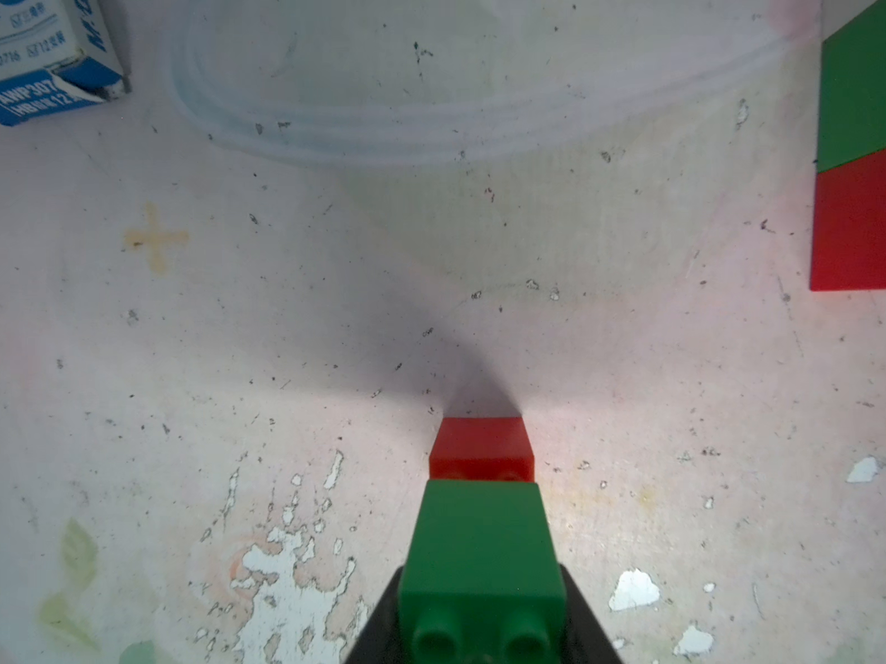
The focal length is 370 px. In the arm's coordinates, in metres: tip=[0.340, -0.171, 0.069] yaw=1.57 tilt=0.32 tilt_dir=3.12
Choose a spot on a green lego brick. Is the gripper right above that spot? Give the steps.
Green lego brick: pixel (482, 592)
Where the gripper would land: (479, 469)
Error right in the image ~ 0.000 m
Error up in the image ~ 0.014 m, ignoring height (the point only appears below the landing spot because of the viewpoint)
Image right, in the arm's axes = (cos(yaw), sin(yaw)) = (cos(1.57), sin(1.57)) = (0.001, 1.000)
Image up, in the arm's axes = (-sin(yaw), cos(yaw)) = (-1.000, 0.001)
Move = error right * image right + error up * image up = 0.000 * (0.001, 1.000) + 0.014 * (-1.000, 0.001) = (-0.014, 0.000) m
New position = tip + move = (0.340, -0.171) + (-0.014, 0.000) = (0.326, -0.171) m
Distance to move = sqrt((-0.014)**2 + 0.000**2) = 0.014 m
Lined up (within 0.02 m)? 0.014 < 0.02, so yes
